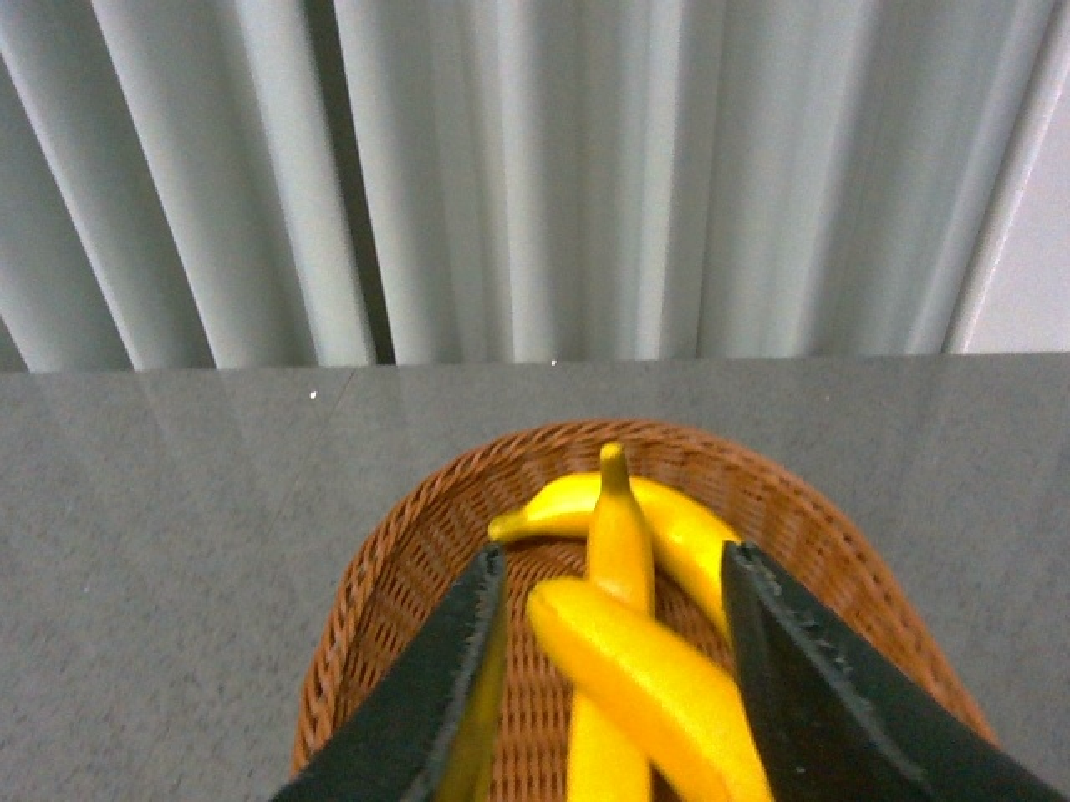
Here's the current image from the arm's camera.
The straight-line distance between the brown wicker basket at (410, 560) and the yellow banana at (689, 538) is 5.8 inches.
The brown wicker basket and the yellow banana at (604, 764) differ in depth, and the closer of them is the yellow banana.
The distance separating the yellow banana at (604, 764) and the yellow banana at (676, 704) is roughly 1.7 inches.
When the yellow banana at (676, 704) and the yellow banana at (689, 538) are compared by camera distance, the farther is the yellow banana at (689, 538).
